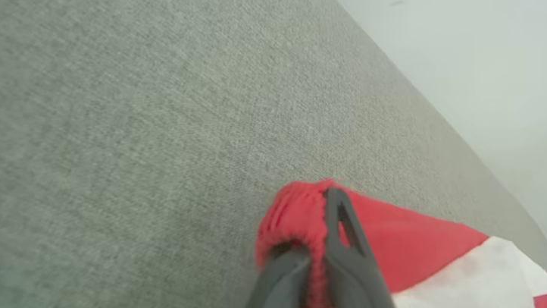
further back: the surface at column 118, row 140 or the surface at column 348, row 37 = the surface at column 348, row 37
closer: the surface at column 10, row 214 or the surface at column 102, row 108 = the surface at column 10, row 214
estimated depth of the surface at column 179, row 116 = 5.7 inches
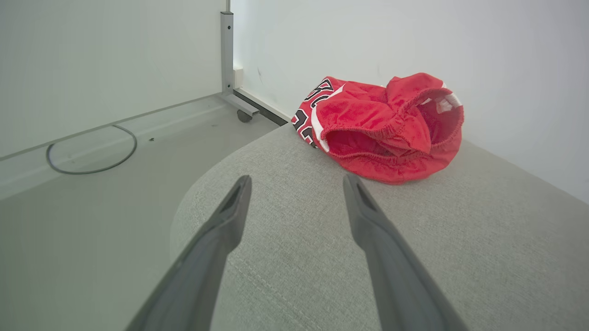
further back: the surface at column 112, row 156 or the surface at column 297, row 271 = the surface at column 112, row 156
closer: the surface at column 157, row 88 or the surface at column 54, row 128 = the surface at column 54, row 128
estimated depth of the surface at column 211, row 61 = 34.0 inches
